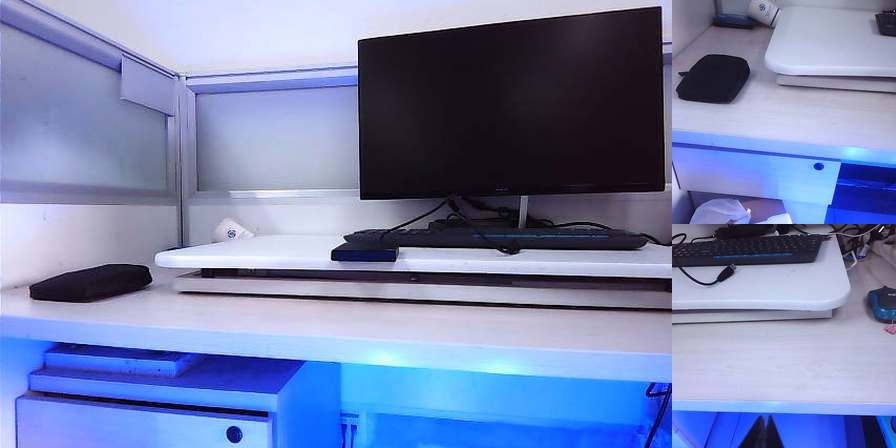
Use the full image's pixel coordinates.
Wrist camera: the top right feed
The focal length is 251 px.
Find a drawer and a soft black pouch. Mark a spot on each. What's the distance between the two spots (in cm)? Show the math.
Drawer: pixel (751, 177), depth: about 60.4 cm
Soft black pouch: pixel (713, 78), depth: about 45.2 cm
Difference in the image plane: about 21.0 cm
Depth difference = 60.4 - 45.2 = 15.2 cm
Total distance = sqrt(difference in the image plane^2 + depth difference^2) = sqrt(21.0^2 + 15.2^2) = 25.9 cm
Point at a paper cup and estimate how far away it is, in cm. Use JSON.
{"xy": [763, 11], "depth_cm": 75.4}
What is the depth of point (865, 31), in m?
0.591
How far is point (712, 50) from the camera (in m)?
0.624
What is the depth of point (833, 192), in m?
0.612
